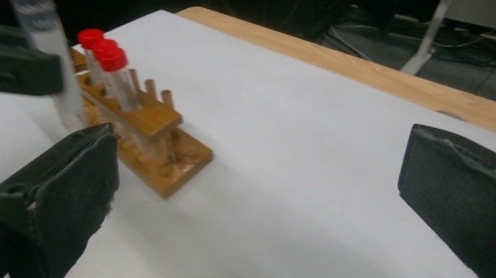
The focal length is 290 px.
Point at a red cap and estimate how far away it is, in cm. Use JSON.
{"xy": [112, 59], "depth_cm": 21.2}
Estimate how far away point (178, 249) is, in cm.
23.8
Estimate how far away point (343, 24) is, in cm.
191.6
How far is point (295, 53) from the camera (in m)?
0.50
